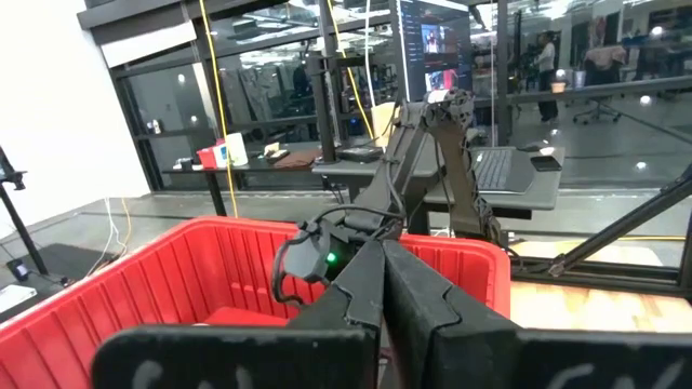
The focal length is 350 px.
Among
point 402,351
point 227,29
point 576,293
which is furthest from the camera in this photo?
point 227,29

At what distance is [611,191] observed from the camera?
3101 mm

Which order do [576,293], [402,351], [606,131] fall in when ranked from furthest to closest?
1. [606,131]
2. [576,293]
3. [402,351]

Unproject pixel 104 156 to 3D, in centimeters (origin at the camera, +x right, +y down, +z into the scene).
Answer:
(-294.1, -50.5, 415.8)

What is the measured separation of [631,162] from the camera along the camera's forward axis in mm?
3150

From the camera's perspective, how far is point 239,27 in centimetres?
375.5

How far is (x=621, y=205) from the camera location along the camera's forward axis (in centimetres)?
280.1

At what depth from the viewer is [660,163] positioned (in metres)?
3.072

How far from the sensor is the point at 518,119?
3.376 m

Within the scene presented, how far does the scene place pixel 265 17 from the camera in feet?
11.904

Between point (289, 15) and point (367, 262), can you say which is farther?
point (289, 15)

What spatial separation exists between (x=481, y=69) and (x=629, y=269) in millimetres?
2998

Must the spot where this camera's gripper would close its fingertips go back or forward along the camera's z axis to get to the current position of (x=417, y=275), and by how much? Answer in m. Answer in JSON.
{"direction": "back", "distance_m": 0.031}

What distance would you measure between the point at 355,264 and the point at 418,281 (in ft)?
0.055

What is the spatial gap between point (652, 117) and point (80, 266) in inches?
198.08

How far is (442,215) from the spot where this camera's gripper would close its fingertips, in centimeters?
106.0

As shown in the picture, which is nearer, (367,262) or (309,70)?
(367,262)

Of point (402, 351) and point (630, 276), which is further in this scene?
point (630, 276)

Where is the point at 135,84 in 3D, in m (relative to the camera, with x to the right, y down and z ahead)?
(-2.676, -1.422, 4.341)

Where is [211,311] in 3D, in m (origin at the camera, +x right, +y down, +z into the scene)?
(-0.283, 0.233, 0.715)

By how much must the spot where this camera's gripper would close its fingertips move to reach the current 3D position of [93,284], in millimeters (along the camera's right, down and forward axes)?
(-381, 107, 393)

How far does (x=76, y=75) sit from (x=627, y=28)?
5484mm

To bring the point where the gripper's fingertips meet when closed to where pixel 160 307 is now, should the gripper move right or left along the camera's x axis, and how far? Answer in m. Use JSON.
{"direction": "left", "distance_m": 0.340}

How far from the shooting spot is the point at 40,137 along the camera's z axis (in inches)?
140.84

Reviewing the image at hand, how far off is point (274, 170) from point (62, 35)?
3428mm

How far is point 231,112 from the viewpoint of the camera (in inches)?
161.67

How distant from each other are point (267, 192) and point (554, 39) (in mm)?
3278
